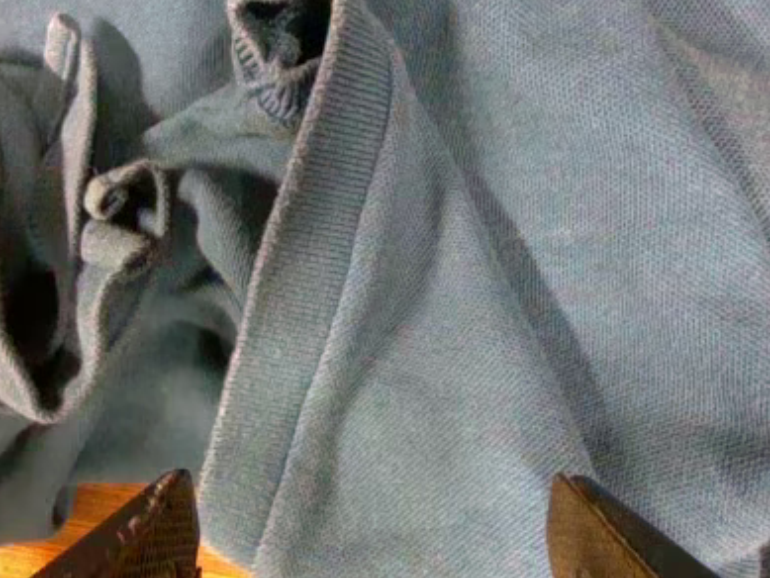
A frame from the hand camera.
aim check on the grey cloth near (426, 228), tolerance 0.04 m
Yes
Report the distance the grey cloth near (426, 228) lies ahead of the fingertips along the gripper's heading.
Approximately 7.0 cm
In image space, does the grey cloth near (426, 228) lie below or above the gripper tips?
Above
